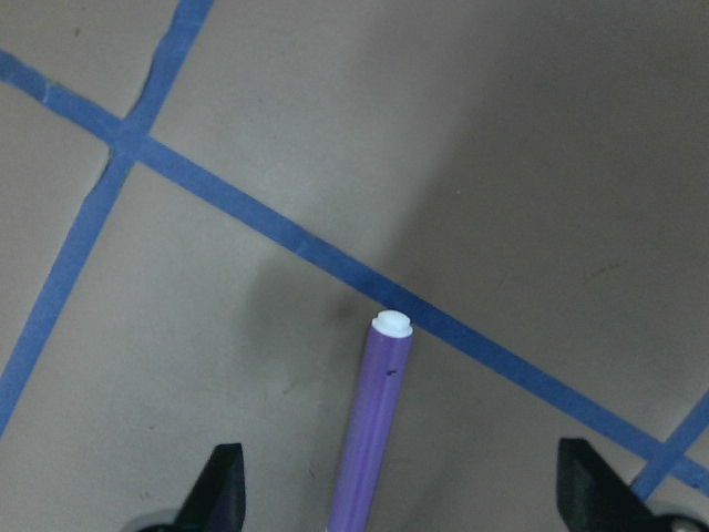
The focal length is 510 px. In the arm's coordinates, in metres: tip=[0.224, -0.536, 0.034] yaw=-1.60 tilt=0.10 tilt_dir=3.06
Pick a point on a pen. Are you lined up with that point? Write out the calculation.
Pen: at (371, 431)
Where the gripper would land: (391, 404)
Error right in the image ≈ -0.008 m
Error up in the image ≈ -0.011 m
Image right, in the arm's axes = (cos(yaw), sin(yaw)) = (cos(-1.60), sin(-1.60)) = (-0.029, -1.000)
Image up, in the arm's axes = (-sin(yaw), cos(yaw)) = (1.000, -0.029)
Move = error right * image right + error up * image up = -0.008 * (-0.029, -1.000) + (-0.011) * (1.000, -0.029) = (-0.011, 0.008) m
New position = tip + move = (0.224, -0.536) + (-0.011, 0.008) = (0.213, -0.528) m
Length of the move = sqrt((-0.011)^2 + 0.008^2) = 0.014 m
Lined up (within 0.02 m)? 0.014 < 0.02, so yes
